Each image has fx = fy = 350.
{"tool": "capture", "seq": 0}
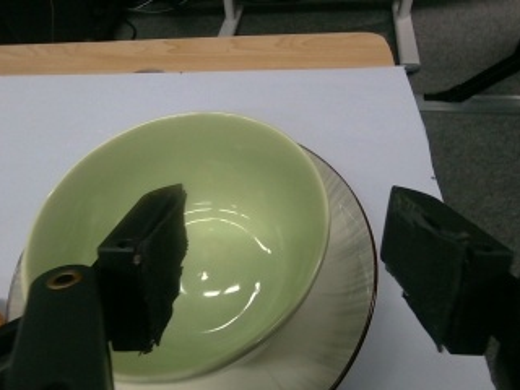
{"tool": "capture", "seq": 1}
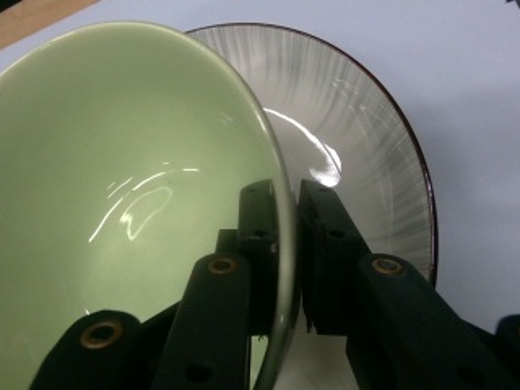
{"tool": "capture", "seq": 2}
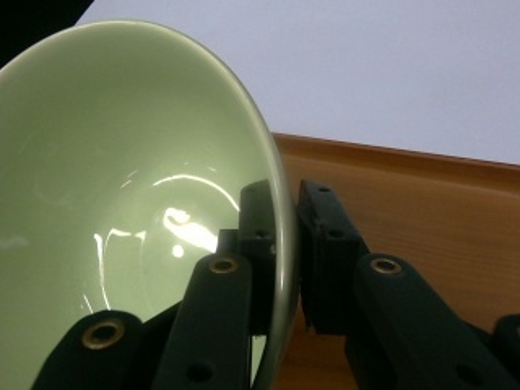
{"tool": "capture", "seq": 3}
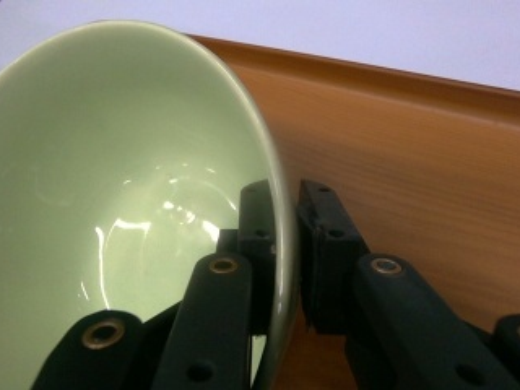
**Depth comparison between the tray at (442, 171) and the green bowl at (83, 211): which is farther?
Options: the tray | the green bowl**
the green bowl

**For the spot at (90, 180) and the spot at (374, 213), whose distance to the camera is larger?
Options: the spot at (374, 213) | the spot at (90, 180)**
the spot at (90, 180)

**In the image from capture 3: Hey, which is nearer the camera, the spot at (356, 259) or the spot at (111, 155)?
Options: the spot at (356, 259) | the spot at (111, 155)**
the spot at (356, 259)

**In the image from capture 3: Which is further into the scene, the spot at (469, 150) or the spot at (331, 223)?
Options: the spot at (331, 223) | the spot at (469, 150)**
the spot at (469, 150)

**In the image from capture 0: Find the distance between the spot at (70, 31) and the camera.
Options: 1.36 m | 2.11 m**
1.36 m

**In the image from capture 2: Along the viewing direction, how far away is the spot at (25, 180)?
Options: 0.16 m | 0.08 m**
0.16 m

